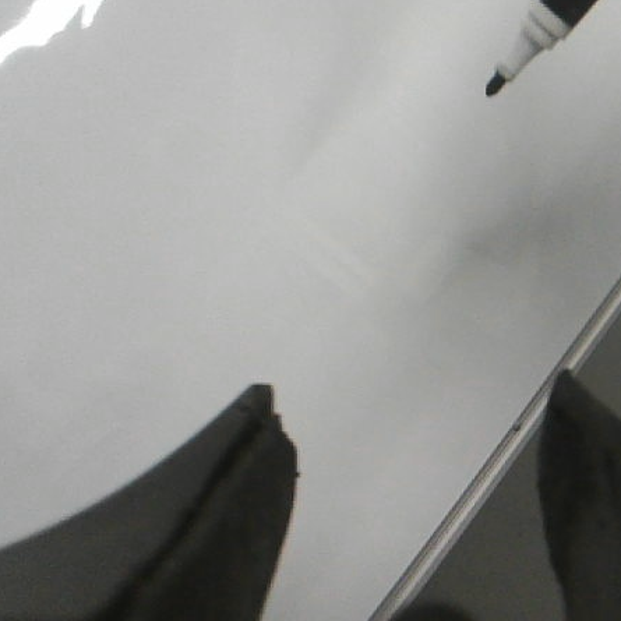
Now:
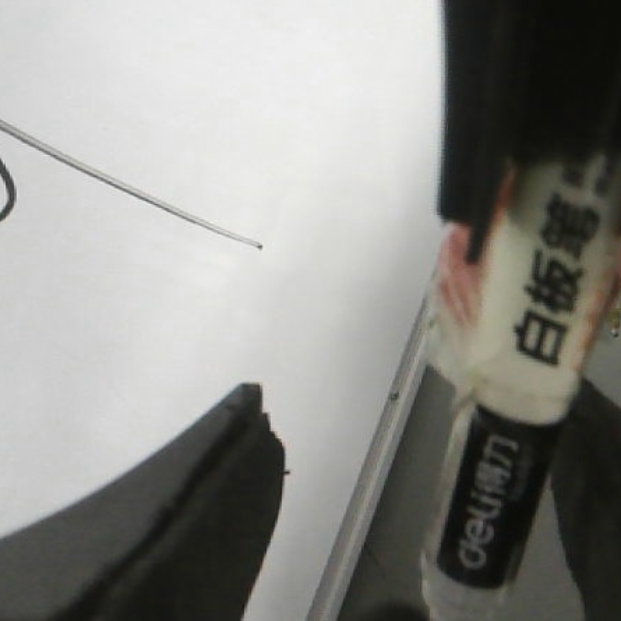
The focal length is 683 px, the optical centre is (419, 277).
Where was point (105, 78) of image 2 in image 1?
[394, 102]
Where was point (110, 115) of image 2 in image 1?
[388, 130]
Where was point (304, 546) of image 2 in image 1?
[406, 533]
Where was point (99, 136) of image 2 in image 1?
[375, 143]
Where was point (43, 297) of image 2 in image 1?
[297, 252]
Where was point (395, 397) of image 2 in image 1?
[516, 433]
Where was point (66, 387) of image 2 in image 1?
[288, 326]
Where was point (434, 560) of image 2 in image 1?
moved
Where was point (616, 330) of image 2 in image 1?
out of view
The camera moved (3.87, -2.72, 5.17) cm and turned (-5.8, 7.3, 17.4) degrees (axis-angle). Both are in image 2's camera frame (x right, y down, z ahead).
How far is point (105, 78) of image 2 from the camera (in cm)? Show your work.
Match in image 1: (394, 102)
Lens distortion: small
Without the rotation = (394, 102) rotated by (5.8, -7.3, -17.4) degrees = (240, 53)
Disparity in x = 240 - 105 = 135 px
Pixels from centre = 240 - 419 = -179 px
Depth = (focal length · move right - pixels from centre · move ahead) / disparity = (683 · 3.87 - (-179) · 5.17) / 135 = (2643.21 - (-925.43)) / 135 = 3568.64 / 135 = 26.4 cm
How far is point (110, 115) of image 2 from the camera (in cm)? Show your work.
Match in image 1: (388, 130)
Lens distortion: small
Without the rotation = (388, 130) rotated by (5.8, -7.3, -17.4) degrees = (243, 84)
Disparity in x = 243 - 110 = 133 px
Pixels from centre = 243 - 419 = -176 px
Depth = (focal length · move right - pixels from centre · move ahead) / disparity = (683 · 3.87 - (-176) · 5.17) / 133 = (2643.21 - (-909.92)) / 133 = 3553.13 / 133 = 26.7 cm
